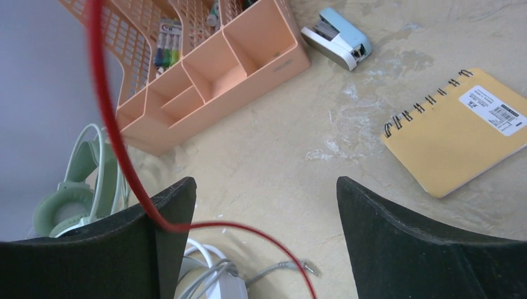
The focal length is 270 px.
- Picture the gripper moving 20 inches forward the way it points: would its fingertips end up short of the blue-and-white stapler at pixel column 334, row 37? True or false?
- False.
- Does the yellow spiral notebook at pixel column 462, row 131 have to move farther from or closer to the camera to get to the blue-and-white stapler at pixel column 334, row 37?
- Farther.
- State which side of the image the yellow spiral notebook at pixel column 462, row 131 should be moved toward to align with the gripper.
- Left.
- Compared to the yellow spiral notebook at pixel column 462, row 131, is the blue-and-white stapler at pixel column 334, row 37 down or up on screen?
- Up.
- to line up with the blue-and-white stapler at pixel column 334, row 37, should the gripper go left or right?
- Right.
